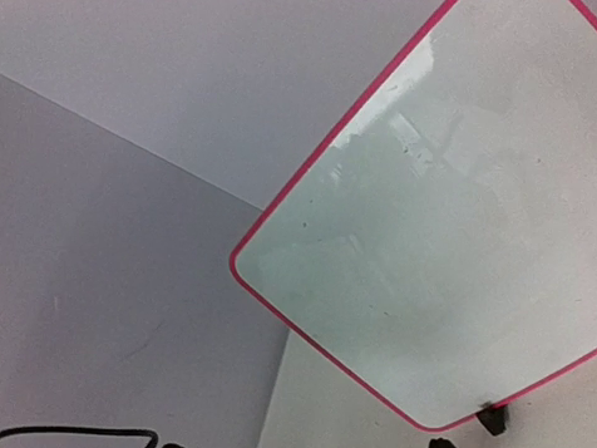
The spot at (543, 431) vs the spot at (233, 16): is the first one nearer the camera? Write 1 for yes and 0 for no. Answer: 1
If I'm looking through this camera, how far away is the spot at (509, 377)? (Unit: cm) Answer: About 33.1 centimeters.
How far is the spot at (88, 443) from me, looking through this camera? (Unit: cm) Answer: About 63.7 centimeters.
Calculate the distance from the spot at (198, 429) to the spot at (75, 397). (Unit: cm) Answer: About 24.0 centimeters.
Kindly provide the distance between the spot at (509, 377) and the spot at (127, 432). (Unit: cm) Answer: About 65.5 centimeters.
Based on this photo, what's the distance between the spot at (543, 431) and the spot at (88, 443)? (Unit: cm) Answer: About 70.9 centimeters.
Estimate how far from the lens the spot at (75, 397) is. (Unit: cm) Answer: About 65.8 centimeters.
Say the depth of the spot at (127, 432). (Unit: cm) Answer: About 68.0 centimeters.
